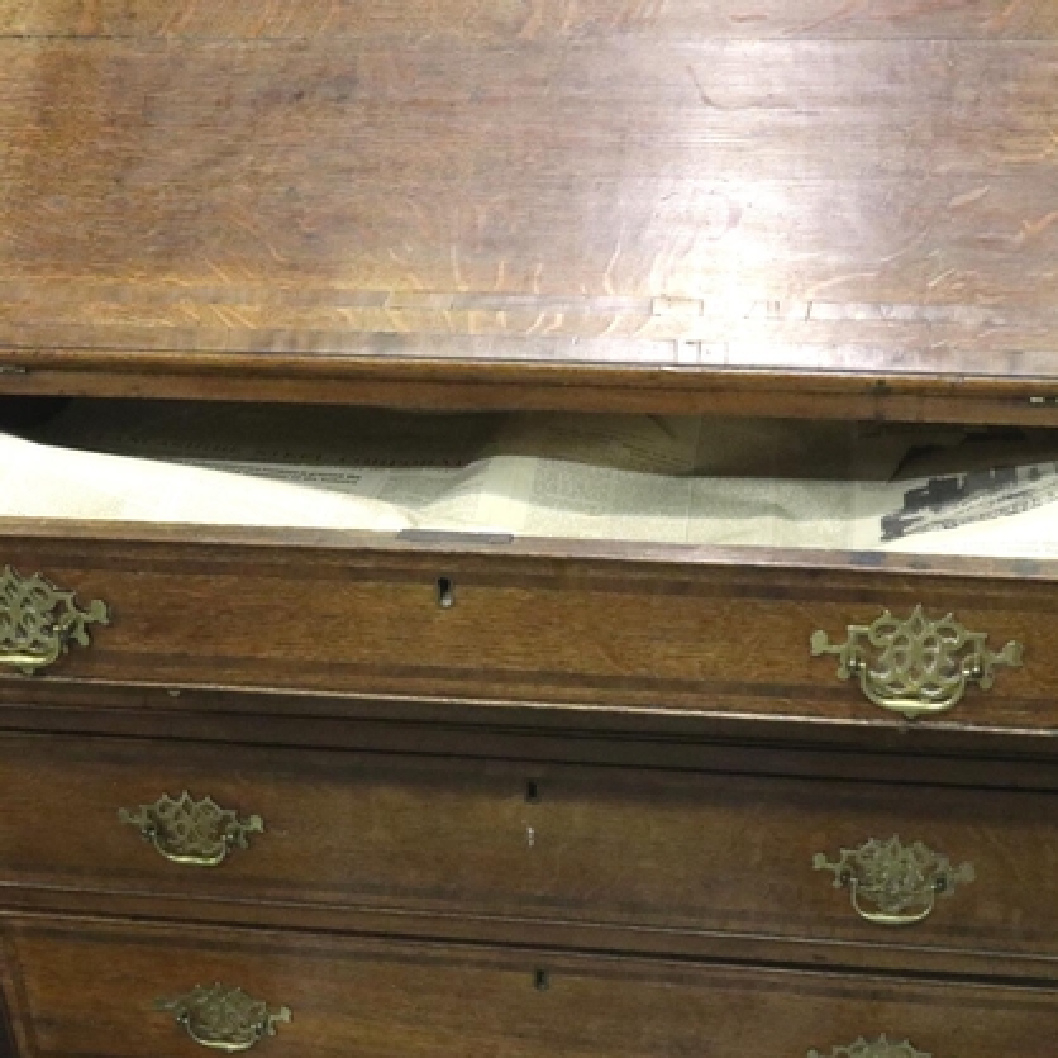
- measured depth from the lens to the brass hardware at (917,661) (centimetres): 146
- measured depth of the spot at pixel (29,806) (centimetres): 168
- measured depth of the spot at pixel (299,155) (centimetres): 163
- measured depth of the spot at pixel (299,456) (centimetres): 173
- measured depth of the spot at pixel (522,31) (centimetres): 164
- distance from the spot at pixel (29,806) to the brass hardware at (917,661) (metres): 0.59
